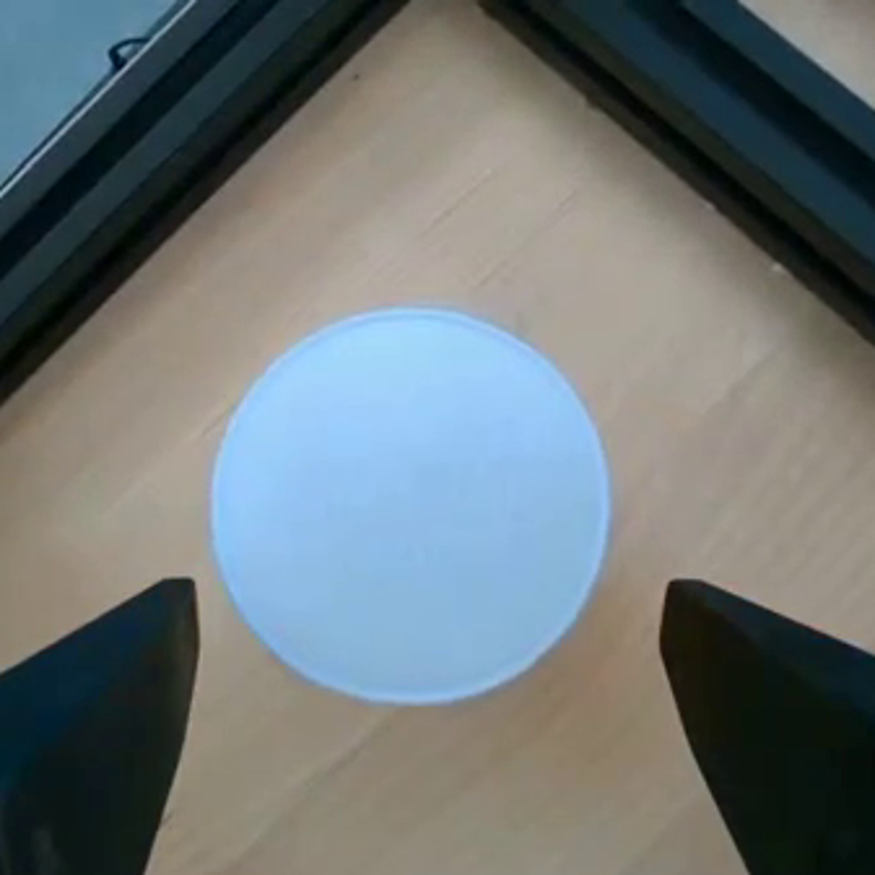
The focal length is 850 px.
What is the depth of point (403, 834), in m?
0.15
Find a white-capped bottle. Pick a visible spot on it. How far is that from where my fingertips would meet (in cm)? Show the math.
Where the fingertips would meet: pixel (446, 606), depth ≈ 10.9 cm
White-capped bottle: pixel (411, 505), depth ≈ 9.3 cm
Forward = object depth - fingertip depth = 9.3 - 10.9 = -1.6 cm
Right of the fingertips ≈ -0.5 cm
Down from the fingertips ≈ -1.4 cm
Straight-line distance = √(forward² + right² + down²) = √((-1.6)² + (-0.5)² + (-1.4)²) = 2.2 cm
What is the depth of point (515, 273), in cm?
16.0
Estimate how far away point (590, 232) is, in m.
0.16
